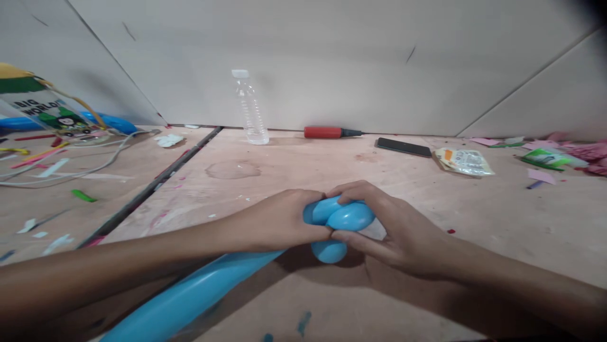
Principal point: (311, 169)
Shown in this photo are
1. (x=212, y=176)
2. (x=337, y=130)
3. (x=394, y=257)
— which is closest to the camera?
(x=394, y=257)

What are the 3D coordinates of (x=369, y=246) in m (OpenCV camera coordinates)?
(0.056, 0.098, 0.147)

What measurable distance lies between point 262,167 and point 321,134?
24.9cm

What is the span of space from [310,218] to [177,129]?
59.1 cm

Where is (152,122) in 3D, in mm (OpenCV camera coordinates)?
(-523, -203, 509)

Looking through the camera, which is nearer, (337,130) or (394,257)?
(394,257)

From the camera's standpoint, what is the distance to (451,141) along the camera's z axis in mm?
600

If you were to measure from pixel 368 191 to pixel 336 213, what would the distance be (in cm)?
5.3

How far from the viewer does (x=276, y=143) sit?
47.6 centimetres

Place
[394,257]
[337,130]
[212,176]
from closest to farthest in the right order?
[394,257] < [212,176] < [337,130]

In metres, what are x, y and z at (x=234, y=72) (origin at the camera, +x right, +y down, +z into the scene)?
(-0.156, -0.262, 0.313)

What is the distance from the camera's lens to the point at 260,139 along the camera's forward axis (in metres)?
0.453

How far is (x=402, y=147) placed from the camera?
513mm

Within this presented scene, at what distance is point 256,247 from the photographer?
138 mm

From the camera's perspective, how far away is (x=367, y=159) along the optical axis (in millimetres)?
436

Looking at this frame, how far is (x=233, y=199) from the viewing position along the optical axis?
0.287m

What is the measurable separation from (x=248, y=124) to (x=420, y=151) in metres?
0.539

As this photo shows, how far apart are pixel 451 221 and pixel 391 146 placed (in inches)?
12.74

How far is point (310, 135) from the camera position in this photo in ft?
1.656

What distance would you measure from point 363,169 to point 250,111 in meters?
0.344

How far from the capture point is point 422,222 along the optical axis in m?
0.151
